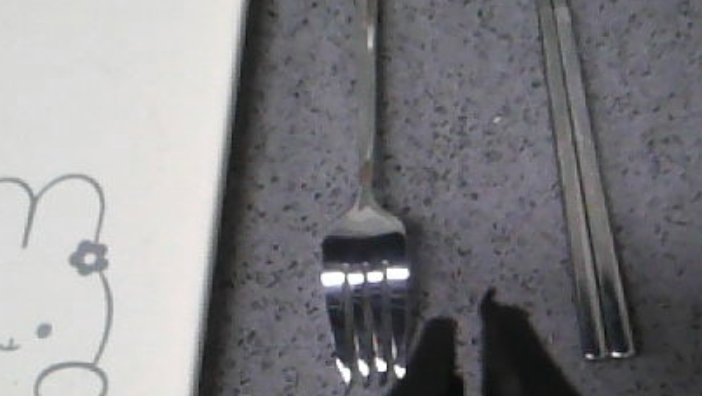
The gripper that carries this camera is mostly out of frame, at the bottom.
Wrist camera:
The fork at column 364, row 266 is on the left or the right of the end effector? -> left
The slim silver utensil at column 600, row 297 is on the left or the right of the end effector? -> right
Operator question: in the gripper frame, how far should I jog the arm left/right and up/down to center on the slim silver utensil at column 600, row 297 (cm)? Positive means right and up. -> [3.7, -5.6]
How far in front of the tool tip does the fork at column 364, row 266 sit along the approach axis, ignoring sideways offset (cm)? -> 11.3
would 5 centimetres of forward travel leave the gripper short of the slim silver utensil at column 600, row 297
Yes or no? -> Yes
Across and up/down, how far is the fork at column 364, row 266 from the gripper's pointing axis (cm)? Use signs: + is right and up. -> [-3.0, -4.5]
